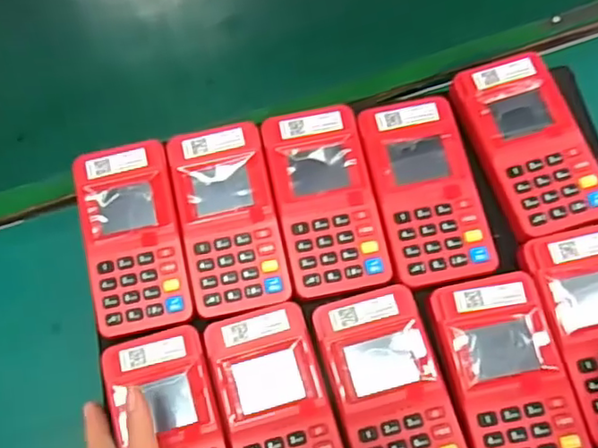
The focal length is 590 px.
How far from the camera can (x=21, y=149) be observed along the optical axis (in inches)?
27.89

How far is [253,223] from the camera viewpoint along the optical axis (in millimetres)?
373

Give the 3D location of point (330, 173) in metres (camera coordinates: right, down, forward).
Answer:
(0.019, -0.032, 0.382)

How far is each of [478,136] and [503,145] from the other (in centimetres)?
1.7

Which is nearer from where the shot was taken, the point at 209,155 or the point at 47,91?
the point at 209,155

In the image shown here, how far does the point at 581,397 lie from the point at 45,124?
26.03 inches

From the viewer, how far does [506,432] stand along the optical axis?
1.084 ft

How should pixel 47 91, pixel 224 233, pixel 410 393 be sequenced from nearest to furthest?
pixel 410 393 < pixel 224 233 < pixel 47 91

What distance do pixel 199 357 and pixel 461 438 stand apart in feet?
0.51

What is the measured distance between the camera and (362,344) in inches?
13.64

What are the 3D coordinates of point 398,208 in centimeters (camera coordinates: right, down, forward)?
(6.1, -0.9, 37.6)

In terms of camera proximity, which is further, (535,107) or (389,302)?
(535,107)

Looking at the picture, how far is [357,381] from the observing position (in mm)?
340

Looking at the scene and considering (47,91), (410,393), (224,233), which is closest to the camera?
(410,393)

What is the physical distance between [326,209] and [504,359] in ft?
0.44

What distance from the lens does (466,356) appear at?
0.34 meters

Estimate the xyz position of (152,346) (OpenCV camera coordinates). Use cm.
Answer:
(-8.8, 7.3, 34.6)

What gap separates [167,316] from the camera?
1.176ft

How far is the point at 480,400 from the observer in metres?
0.34

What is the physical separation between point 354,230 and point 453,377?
0.10 metres

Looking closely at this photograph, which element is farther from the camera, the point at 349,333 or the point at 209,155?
the point at 209,155

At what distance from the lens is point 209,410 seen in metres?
0.34

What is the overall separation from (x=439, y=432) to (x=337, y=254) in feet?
0.38
